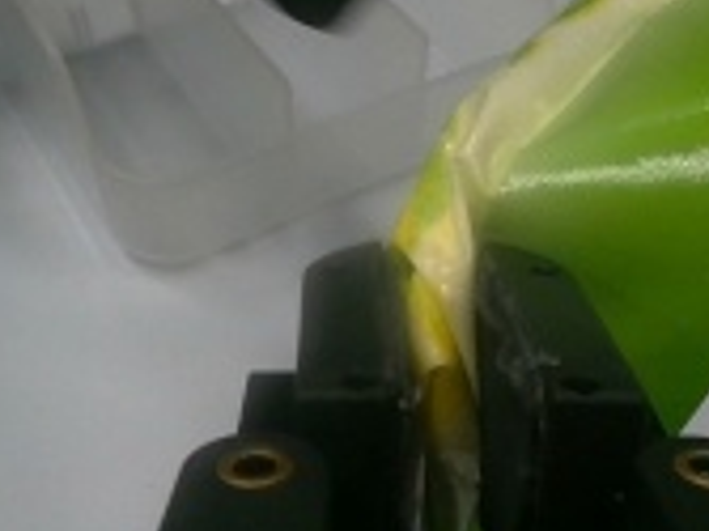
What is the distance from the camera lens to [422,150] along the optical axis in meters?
0.337

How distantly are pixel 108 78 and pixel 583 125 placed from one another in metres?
0.302

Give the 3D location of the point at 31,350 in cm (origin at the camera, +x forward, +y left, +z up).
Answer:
(28.7, 10.1, -2.7)

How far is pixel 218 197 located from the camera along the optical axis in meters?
0.287

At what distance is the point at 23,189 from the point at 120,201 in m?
0.070

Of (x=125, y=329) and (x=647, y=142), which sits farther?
(x=125, y=329)

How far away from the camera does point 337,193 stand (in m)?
0.326

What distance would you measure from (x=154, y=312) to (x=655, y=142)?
0.222 meters

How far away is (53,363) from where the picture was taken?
0.284 metres

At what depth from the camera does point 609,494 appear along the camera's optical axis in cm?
7.4

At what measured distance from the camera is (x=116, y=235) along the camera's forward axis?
301 mm

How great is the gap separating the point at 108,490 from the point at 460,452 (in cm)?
19.4

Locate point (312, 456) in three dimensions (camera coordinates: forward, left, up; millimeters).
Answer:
(73, 3, -15)

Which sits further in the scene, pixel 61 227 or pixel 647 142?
pixel 61 227

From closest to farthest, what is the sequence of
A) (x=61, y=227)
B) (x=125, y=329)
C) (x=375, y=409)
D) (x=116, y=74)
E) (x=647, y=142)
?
(x=375, y=409) < (x=647, y=142) < (x=125, y=329) < (x=61, y=227) < (x=116, y=74)

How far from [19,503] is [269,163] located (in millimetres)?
123

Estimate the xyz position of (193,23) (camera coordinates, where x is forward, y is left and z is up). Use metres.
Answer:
(0.331, 0.058, 0.086)

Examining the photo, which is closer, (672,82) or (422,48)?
(672,82)

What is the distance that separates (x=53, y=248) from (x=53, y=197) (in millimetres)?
24

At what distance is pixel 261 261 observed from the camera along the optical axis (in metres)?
0.317

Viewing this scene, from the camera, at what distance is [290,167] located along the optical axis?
0.969ft

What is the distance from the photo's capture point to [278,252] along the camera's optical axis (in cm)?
32.0

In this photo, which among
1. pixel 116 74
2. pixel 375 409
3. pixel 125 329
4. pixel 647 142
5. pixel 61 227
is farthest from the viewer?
pixel 116 74
